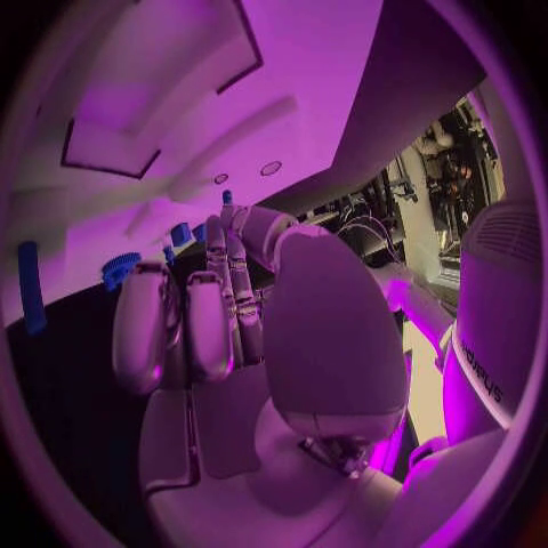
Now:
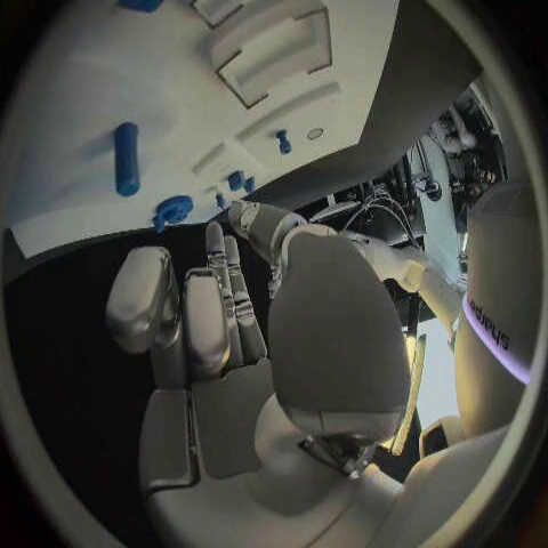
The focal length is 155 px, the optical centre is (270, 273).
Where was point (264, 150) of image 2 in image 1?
[204, 198]
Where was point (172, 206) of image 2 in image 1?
[118, 266]
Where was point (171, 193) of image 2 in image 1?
[115, 252]
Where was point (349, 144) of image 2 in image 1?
[319, 169]
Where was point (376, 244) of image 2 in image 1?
hidden
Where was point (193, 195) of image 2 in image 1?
[140, 250]
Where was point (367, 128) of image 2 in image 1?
[340, 149]
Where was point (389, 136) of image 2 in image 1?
[367, 154]
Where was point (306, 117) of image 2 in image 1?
[251, 151]
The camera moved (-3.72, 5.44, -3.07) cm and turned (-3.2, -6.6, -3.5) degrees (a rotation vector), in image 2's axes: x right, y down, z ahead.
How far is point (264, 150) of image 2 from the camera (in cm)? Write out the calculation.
Match in image 1: (204, 198)
Lens distortion: too large to triangulate
Depth by eye: about 17.6 cm
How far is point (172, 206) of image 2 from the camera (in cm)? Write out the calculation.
Match in image 1: (118, 266)
Lens distortion: too large to triangulate
Depth by eye: about 19.9 cm
